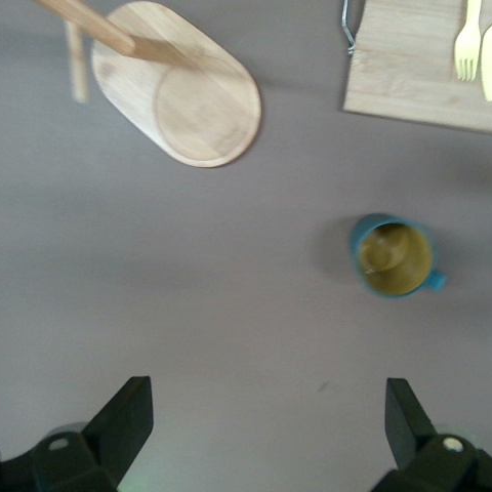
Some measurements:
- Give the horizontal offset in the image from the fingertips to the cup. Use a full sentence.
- Measured left/right from the fingertips, the cup sits 0.136 meters to the right.
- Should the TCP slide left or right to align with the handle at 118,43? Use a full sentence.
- Aligning the TCP with the handle at 118,43 requires a shift to the left.
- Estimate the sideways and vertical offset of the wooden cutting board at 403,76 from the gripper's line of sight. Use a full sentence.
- The end effector points straight at the wooden cutting board at 403,76 after shifting 0.134 meters to the right and 0.233 meters up.
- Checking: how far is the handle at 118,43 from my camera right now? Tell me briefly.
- The depth at the handle at 118,43 is 0.437 meters.
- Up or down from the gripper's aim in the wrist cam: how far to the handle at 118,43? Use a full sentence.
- According to the wrist camera, the handle at 118,43 sits relative to the claw's center line at 0.267 meters up.
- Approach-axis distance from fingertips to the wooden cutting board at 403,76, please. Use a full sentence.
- The remaining forward travel before the fingers are even with the wooden cutting board at 403,76 is 0.305 meters.
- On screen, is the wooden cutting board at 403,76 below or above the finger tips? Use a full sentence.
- In the image, the wooden cutting board at 403,76 is above the finger tips.
